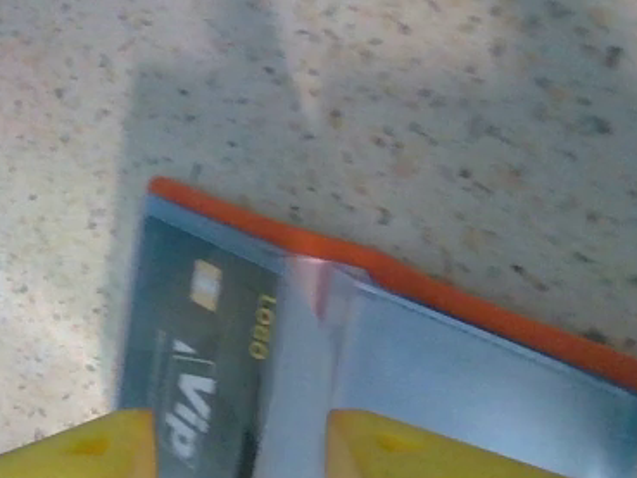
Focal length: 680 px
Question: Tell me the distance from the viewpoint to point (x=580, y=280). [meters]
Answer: 0.125 meters

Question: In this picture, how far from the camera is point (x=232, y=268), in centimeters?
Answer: 16.1 centimeters

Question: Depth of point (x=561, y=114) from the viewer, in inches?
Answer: 4.9 inches

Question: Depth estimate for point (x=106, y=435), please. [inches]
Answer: 3.2 inches

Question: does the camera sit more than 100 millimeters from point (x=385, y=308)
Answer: yes

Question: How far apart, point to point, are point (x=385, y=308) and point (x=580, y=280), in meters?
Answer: 0.036 meters

